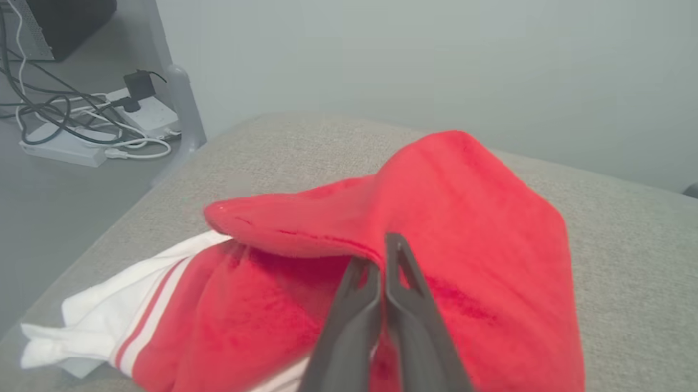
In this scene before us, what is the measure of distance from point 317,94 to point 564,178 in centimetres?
44.0

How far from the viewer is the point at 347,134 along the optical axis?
34.0 cm

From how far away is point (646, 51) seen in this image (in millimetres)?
430

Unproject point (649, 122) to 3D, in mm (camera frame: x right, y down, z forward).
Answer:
(452, -114, 483)

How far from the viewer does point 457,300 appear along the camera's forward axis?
0.376 ft

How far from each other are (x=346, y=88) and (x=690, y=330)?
1.759ft

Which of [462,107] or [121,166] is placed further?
[121,166]

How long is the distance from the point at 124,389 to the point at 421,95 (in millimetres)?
523

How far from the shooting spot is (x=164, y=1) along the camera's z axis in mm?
596

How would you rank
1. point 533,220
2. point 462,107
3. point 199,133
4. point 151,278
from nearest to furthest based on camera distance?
1. point 533,220
2. point 151,278
3. point 462,107
4. point 199,133

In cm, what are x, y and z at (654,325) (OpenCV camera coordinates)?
(17.7, 7.5, 17.8)

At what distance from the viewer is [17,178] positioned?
2.711ft

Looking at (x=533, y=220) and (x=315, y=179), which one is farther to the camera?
(x=315, y=179)

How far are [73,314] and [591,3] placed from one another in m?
0.584

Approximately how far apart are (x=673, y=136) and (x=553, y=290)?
22.00 inches

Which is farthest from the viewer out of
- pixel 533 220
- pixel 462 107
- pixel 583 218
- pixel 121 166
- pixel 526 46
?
pixel 121 166

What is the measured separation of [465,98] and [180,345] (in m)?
0.528

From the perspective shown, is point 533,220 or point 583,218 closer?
point 533,220

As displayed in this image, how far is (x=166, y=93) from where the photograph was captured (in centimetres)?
106.1

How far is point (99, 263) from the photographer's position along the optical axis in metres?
0.235

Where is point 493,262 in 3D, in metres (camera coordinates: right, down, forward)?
(0.055, 0.026, 0.129)

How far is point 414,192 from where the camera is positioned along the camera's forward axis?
0.138 m

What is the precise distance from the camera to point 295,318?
0.127 metres
